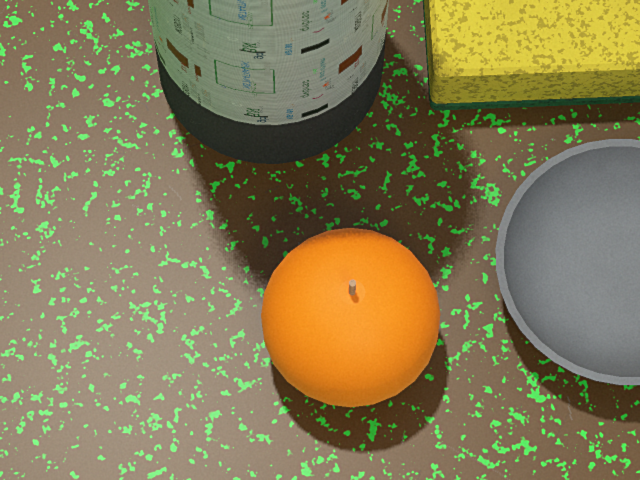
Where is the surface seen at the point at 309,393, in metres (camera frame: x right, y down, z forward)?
(-0.004, 0.055, 0.841)

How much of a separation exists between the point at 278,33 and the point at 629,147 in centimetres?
16.2

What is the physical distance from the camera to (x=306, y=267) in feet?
2.727

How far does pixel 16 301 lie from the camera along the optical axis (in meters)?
0.884

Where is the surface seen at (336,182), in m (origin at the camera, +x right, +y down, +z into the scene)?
(0.006, -0.022, 0.900)

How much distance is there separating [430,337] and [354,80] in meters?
0.099

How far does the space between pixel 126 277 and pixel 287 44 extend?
135 millimetres

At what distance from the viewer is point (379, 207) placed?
897 millimetres

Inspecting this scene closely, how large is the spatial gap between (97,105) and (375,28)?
12.9cm

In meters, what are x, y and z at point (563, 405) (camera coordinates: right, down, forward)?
(0.090, 0.061, 0.872)

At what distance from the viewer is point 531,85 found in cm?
89.0

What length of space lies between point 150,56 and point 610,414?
0.226 m

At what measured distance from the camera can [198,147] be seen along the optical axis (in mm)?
905

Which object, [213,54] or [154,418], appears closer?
[213,54]

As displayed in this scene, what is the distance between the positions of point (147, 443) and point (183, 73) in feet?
0.448

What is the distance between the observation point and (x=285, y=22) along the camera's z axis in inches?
30.77

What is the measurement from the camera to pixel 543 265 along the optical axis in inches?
34.80

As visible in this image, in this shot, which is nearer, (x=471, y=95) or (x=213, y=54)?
(x=213, y=54)

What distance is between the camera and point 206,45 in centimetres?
81.0

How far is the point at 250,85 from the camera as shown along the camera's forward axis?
2.727 feet

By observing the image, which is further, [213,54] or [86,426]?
[86,426]
